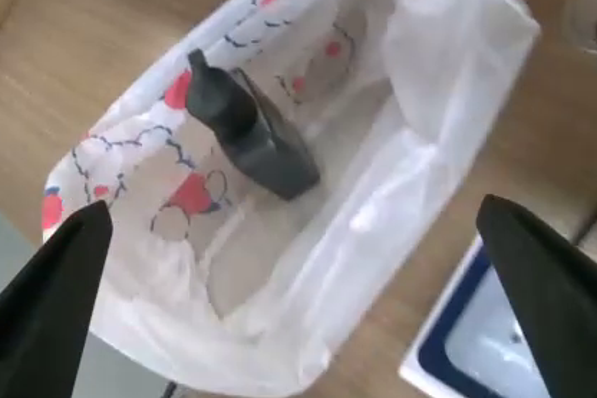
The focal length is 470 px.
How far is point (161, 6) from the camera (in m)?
0.476
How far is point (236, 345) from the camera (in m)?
0.312
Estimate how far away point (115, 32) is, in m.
0.497
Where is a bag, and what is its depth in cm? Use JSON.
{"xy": [246, 276], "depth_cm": 37.7}
